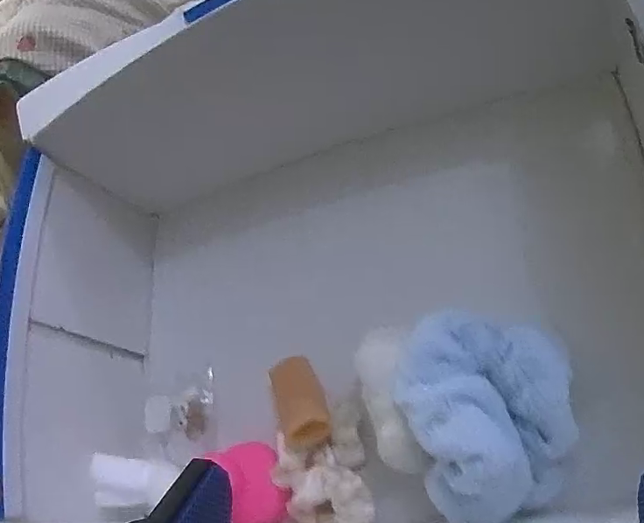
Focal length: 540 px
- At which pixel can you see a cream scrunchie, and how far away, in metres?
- (330, 488), 0.223m
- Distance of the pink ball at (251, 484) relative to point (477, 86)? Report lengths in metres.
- 0.233m.
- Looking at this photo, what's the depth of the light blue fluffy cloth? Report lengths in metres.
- 0.180m.
